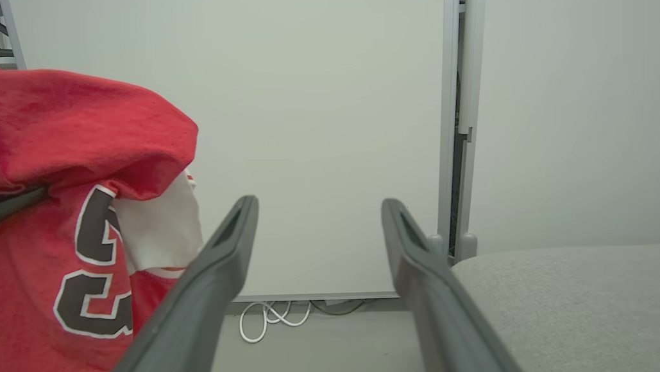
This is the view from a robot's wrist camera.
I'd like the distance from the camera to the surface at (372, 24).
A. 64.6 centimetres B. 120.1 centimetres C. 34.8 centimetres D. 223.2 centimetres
A.
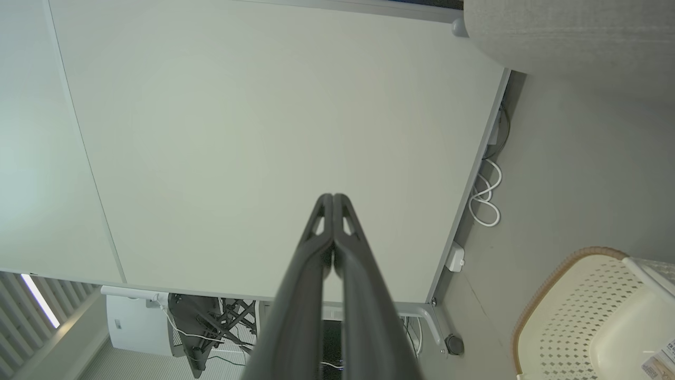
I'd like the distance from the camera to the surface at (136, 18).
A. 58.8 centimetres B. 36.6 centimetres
A.
